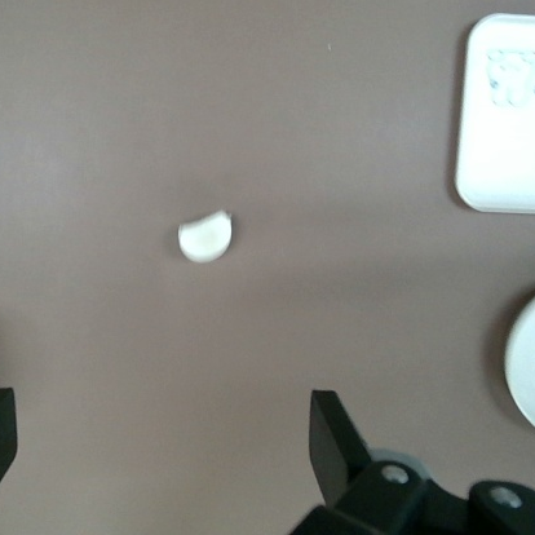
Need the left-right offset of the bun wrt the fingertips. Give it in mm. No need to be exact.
25 millimeters to the right
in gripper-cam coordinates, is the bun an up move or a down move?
Up
